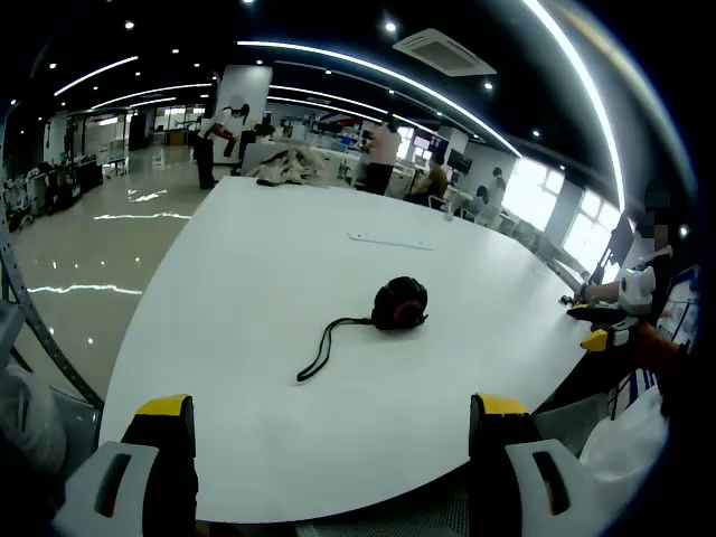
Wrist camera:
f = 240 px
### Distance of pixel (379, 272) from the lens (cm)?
53.1

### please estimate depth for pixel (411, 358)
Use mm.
343

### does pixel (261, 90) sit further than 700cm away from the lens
No.

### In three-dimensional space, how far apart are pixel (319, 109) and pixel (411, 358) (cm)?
701.1

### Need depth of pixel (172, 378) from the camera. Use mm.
213

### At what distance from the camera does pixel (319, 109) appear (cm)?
524.4

